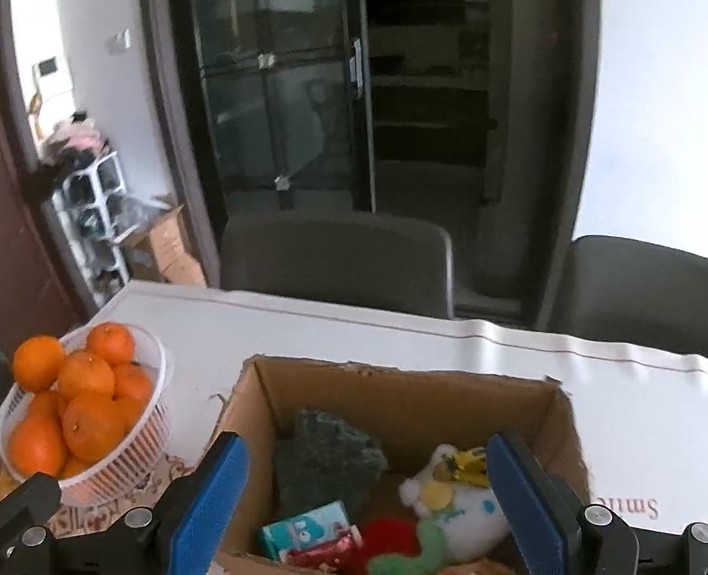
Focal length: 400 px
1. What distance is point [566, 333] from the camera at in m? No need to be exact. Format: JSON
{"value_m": 0.5}
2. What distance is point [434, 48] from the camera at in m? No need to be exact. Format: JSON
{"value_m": 2.8}
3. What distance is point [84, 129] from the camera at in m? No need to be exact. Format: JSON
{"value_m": 1.4}
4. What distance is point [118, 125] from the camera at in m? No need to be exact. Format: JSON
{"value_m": 1.5}
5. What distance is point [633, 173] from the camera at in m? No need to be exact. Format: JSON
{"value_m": 1.0}
